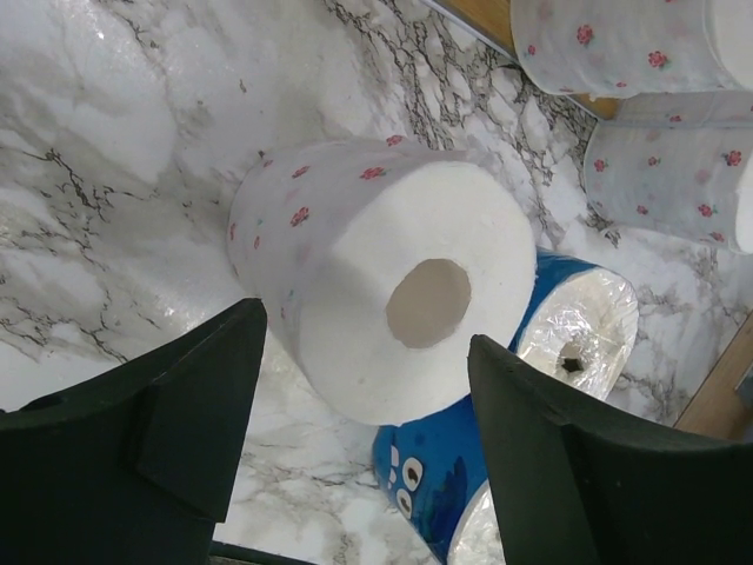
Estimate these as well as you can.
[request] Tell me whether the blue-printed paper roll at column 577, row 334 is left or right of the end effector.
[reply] Right
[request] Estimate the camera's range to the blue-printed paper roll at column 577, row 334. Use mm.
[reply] 261 millimeters
